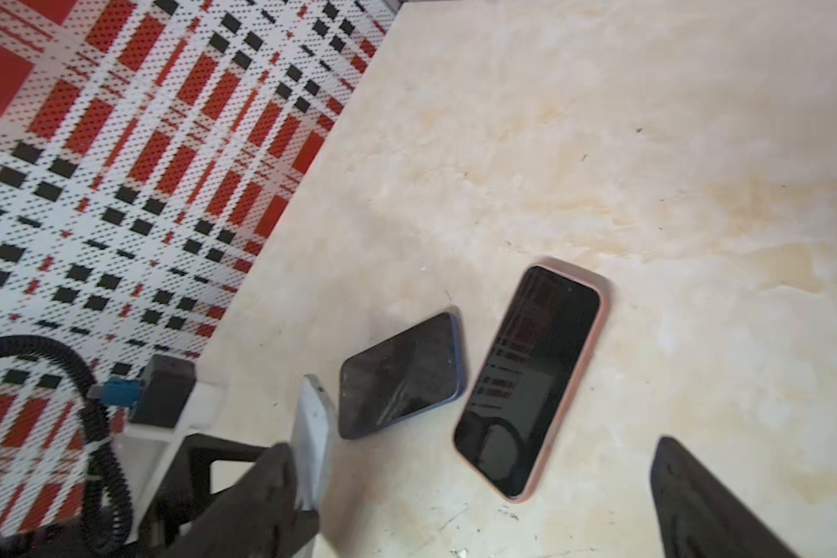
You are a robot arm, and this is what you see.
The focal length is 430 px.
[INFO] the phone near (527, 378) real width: 71mm
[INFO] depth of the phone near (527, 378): 316mm
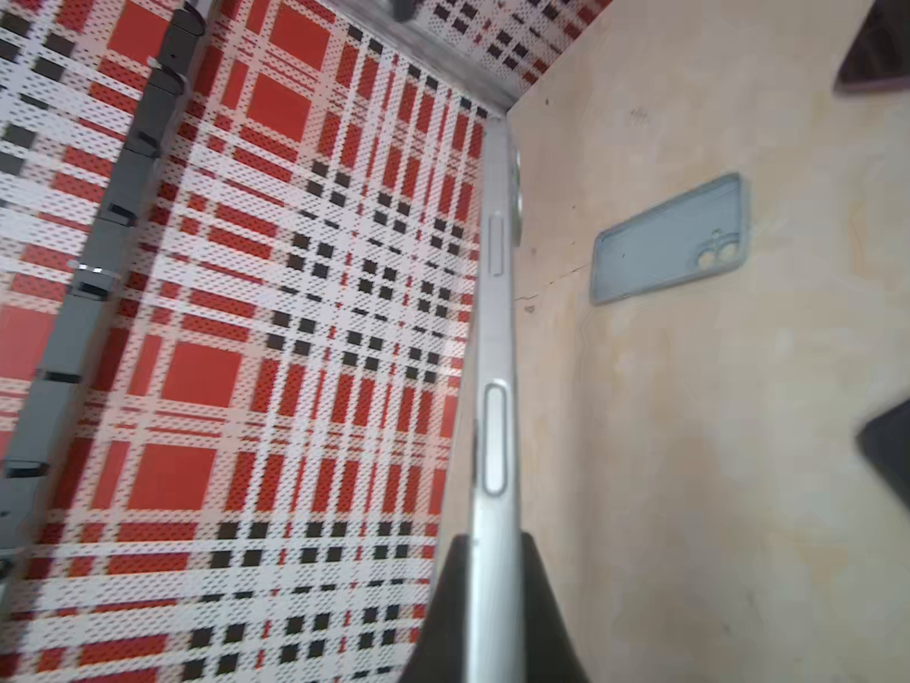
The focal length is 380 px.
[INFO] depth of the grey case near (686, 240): 319mm
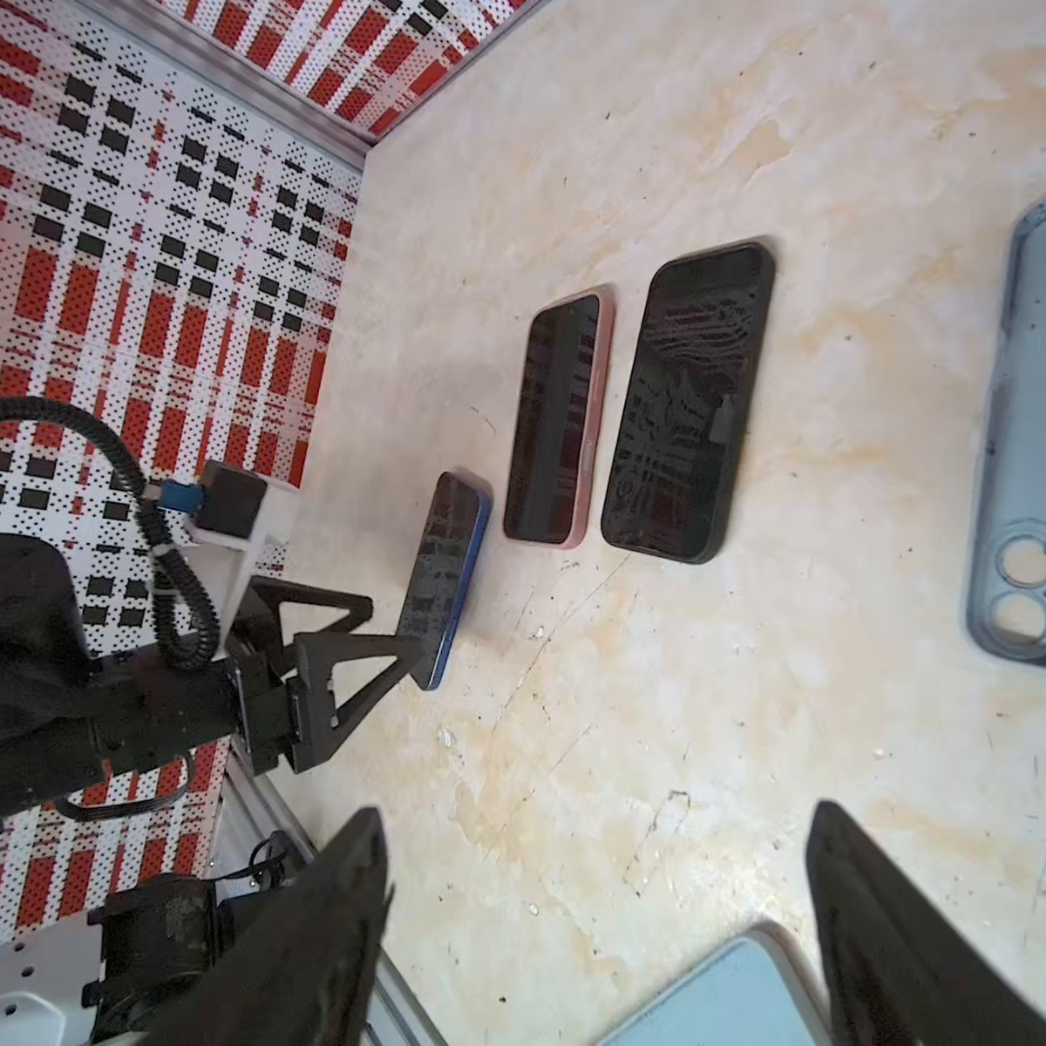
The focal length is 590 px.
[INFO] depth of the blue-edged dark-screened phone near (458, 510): 429mm
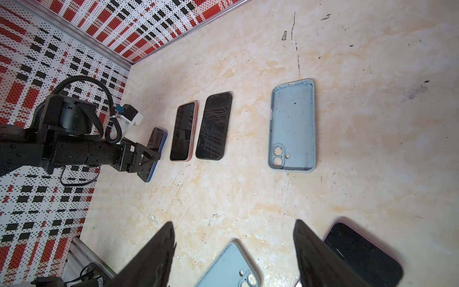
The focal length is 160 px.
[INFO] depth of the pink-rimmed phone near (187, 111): 427mm
